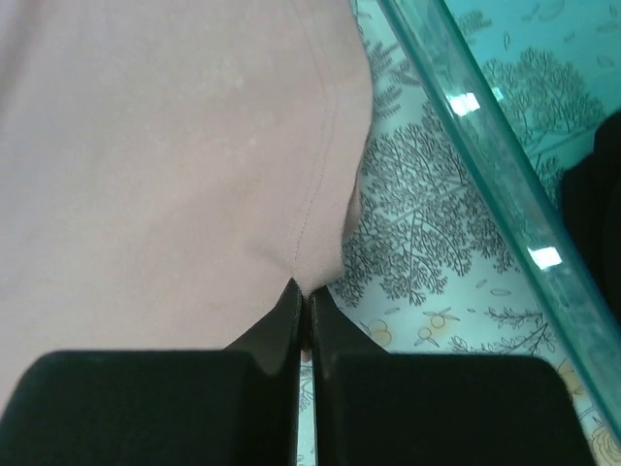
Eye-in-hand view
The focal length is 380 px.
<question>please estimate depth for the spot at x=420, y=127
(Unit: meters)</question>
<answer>0.184 meters</answer>
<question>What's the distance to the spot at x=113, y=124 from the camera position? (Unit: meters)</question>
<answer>0.220 meters</answer>
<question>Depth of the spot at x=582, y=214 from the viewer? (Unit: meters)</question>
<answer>0.154 meters</answer>
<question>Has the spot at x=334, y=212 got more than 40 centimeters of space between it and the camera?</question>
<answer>No</answer>
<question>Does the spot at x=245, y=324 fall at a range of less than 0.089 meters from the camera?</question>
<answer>No</answer>
